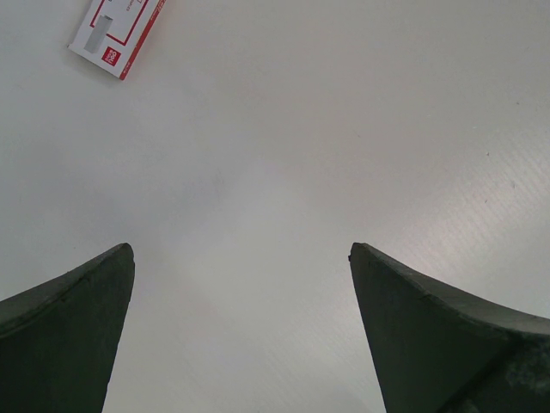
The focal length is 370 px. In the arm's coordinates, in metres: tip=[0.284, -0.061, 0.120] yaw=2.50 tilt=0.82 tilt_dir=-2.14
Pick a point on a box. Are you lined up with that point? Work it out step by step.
Box: at (119, 21)
Where the gripper would land if lowered straight down: (255, 223)
Offset right in the image ≈ -0.090 m
Offset up in the image ≈ 0.136 m
Image right, in the arm's axes = (cos(yaw), sin(yaw)) = (cos(2.50), sin(2.50)) = (-0.801, 0.598)
Image up, in the arm's axes = (-sin(yaw), cos(yaw)) = (-0.598, -0.801)
Move = offset right * image right + offset up * image up = -0.090 * (-0.801, 0.598) + 0.136 * (-0.598, -0.801) = (-0.009, -0.163) m
Goal = tip + move = (0.284, -0.061) + (-0.009, -0.163) = (0.275, -0.224) m
Length of the move = sqrt((-0.009)^2 + (-0.163)^2) = 0.163 m
Lined up (within 0.02 m)? 0.163 >= 0.02, so no
